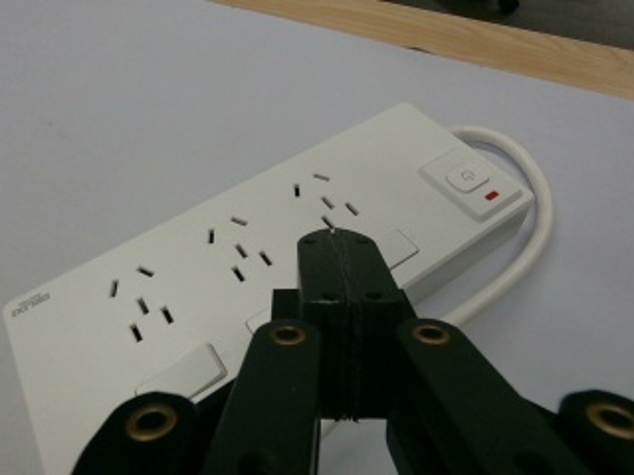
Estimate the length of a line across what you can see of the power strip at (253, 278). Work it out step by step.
True size: about 21.1 cm
Opposite edges: (23, 392), (489, 163)
Size in pixels = sqrt((489 - 23)^2 + (392 - 163)^2) = 519 px
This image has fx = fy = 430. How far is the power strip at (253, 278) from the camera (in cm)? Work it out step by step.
Depth = focal length * true size / size in pixels = 430 * 21.1 / 519 = 17.5 cm
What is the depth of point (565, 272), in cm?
19.4
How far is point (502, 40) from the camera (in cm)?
34.7
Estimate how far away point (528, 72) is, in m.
0.319
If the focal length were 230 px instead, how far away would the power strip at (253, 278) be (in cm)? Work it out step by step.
Depth = focal length * true size / size in pixels = 230 * 21.1 / 519 = 9.4 cm
